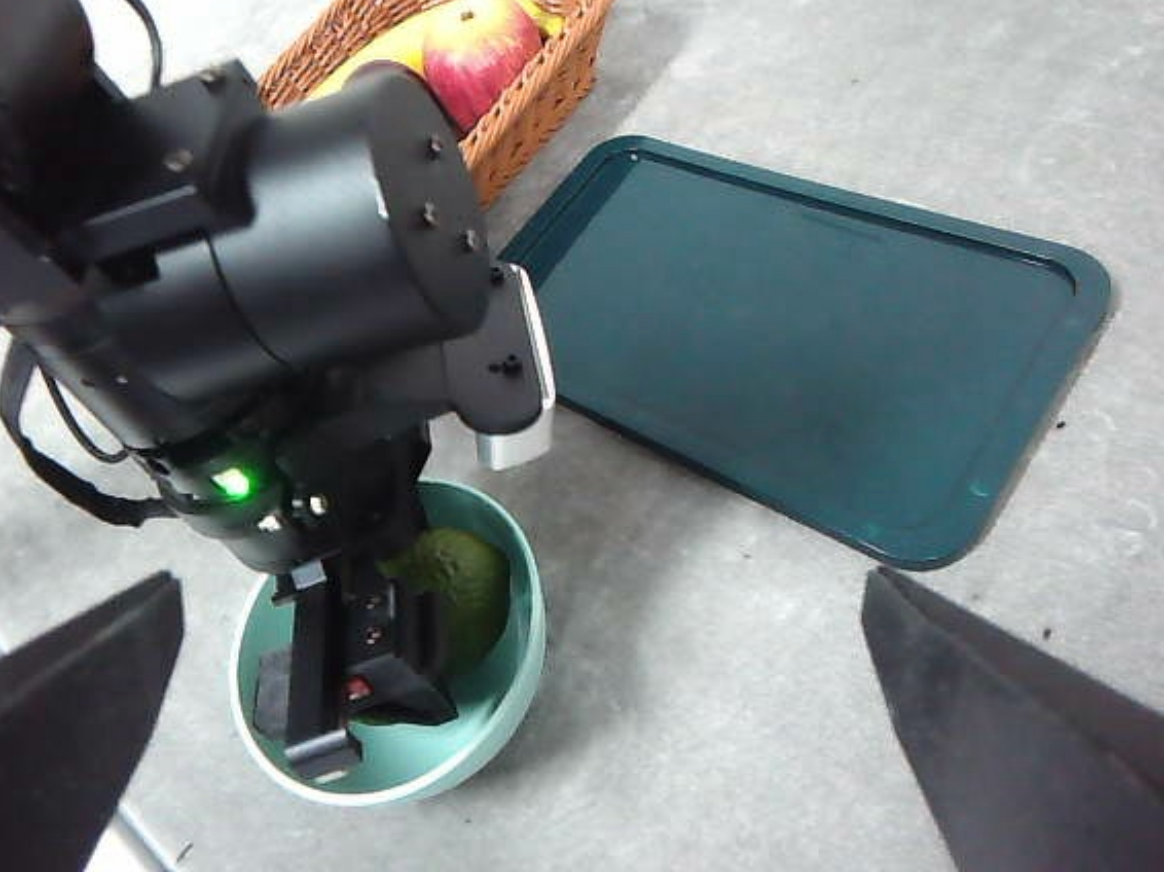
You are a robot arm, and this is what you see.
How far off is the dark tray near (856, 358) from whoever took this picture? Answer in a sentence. Along the camera's viewing axis, the dark tray near (856, 358) is 40.0 centimeters out.
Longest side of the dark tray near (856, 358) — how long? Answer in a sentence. Physically, the dark tray near (856, 358) is about 26.6 centimeters in length.
